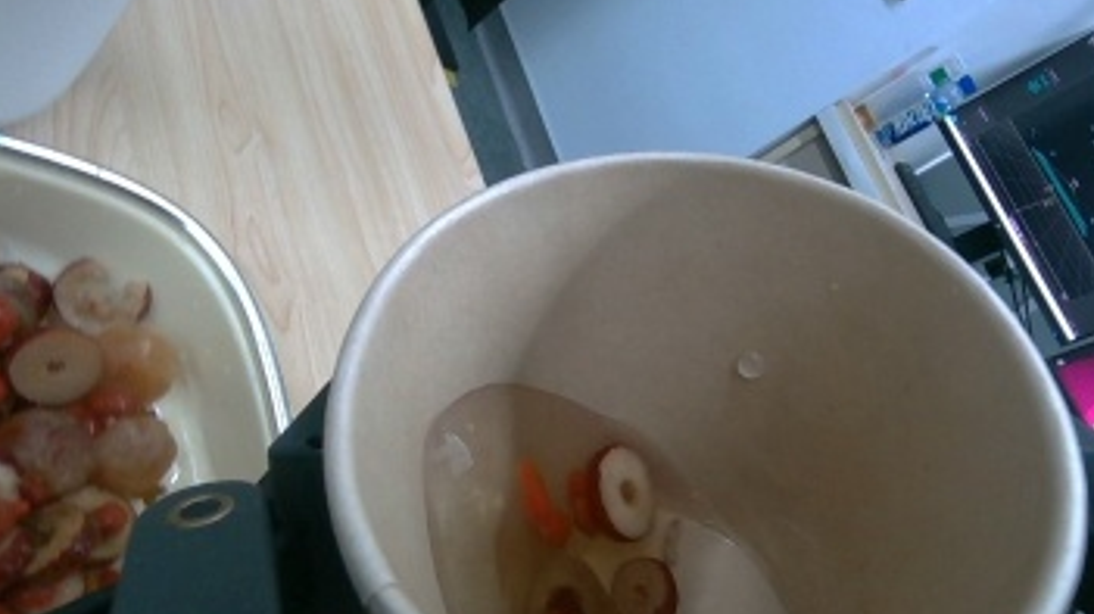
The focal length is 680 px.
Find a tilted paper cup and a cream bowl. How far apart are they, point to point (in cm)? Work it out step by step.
Tilted paper cup: at (705, 419), depth ≈ 12.8 cm
Cream bowl: at (235, 338), depth ≈ 16.2 cm
Offset in the image plane ≈ 10.9 cm
Depth offset = 16.2 - 12.8 = 3.4 cm
Straight-line distance = √(offset in the image plane² + depth offset²) = √(10.9² + 3.4²) = 11.4 cm
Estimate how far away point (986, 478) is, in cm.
7.8
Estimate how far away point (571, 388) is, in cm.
12.3
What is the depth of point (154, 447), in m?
0.147
